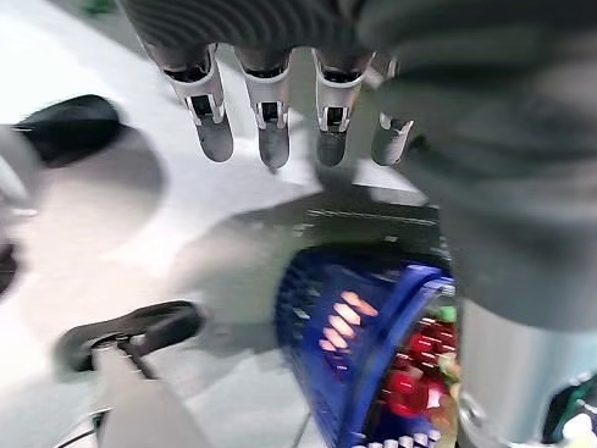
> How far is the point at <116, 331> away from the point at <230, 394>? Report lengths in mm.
267
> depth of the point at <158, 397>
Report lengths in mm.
366
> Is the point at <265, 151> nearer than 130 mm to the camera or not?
No.
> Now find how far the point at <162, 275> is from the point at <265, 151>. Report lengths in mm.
460
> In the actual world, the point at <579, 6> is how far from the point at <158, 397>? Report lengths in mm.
413
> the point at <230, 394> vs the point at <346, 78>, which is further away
point at <230, 394>
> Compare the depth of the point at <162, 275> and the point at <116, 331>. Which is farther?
point at <162, 275>
